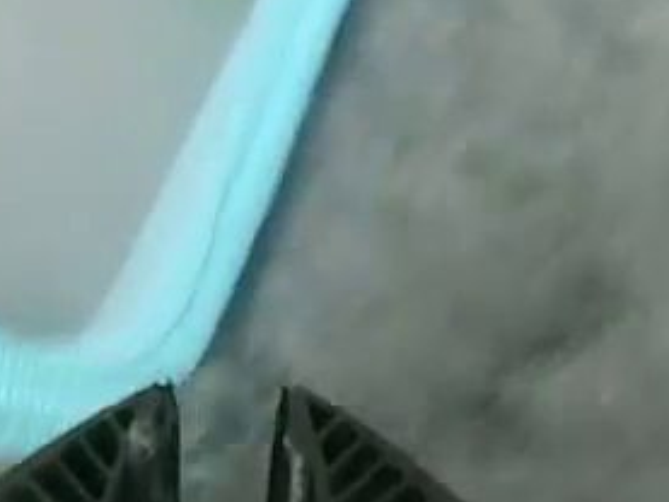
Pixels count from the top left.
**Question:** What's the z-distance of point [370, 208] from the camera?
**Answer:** about 18.4 cm

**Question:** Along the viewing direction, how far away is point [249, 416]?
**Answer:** about 16.7 cm

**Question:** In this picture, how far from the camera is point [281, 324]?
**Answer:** about 17.3 cm

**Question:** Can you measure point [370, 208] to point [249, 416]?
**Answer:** about 4.1 cm

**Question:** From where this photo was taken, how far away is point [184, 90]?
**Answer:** about 17.9 cm

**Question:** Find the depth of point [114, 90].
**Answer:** about 17.6 cm

